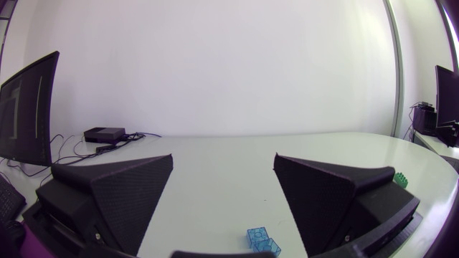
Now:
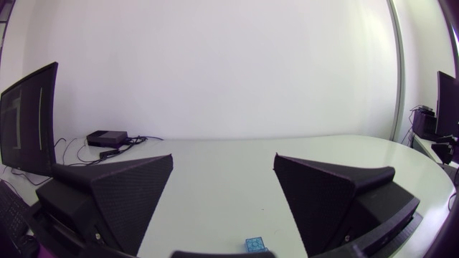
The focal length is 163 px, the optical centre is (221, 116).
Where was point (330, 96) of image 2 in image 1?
[329, 92]
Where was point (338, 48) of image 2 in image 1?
[336, 45]
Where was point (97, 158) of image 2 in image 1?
[94, 152]
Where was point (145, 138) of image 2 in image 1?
[143, 135]
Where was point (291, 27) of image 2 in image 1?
[289, 25]
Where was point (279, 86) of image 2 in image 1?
[278, 82]
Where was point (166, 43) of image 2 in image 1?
[166, 40]
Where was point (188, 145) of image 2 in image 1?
[186, 141]
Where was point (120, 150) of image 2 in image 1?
[117, 145]
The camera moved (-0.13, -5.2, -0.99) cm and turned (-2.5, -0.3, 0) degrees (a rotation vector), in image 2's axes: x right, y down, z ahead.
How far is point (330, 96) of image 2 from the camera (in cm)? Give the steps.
Match in image 1: (329, 92)
Lens distortion: too large to triangulate
Estimated depth ≈ 77.2 cm
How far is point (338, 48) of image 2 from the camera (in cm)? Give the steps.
Match in image 1: (336, 45)
Lens distortion: too large to triangulate
Estimated depth ≈ 70.5 cm
